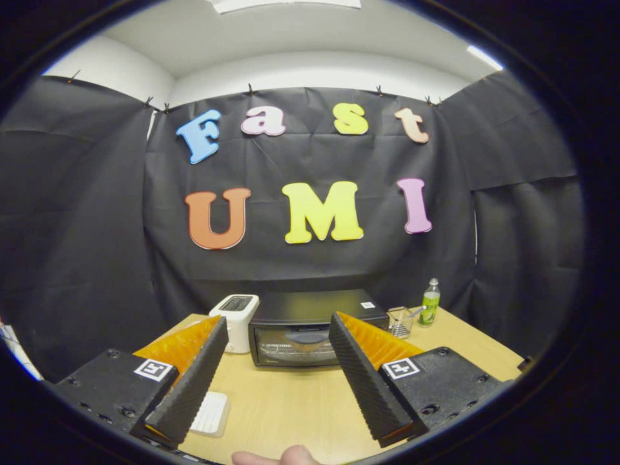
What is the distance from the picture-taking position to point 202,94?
3.189ft

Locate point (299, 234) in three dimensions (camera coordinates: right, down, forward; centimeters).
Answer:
(-4.5, 0.8, 91.0)

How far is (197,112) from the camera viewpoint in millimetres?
949

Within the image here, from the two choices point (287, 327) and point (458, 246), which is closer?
point (287, 327)

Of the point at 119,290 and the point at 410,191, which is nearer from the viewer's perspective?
the point at 119,290

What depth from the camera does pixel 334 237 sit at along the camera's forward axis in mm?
915

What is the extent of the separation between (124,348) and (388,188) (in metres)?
1.56

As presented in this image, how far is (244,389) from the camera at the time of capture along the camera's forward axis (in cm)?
34.8

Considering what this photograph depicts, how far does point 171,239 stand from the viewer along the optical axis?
2.789 ft

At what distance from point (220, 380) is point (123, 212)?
921mm

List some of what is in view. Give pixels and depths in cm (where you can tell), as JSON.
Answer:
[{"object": "wooden table", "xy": [293, 407]}, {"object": "wire holder", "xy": [400, 321]}, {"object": "black toaster oven", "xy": [306, 329], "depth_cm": 42.3}, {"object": "green bottle", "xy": [431, 303], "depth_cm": 58.9}, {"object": "white pop-up toaster", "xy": [235, 321], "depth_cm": 50.2}]

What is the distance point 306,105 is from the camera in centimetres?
98.8

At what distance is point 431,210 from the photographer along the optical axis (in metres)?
0.95

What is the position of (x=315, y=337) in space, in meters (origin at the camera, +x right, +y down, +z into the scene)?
(0.020, 0.265, 0.417)

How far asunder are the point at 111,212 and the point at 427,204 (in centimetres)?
151.8

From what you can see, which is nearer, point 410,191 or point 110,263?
point 110,263

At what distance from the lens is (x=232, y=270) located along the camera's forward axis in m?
0.86

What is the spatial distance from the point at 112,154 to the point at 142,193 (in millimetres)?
315
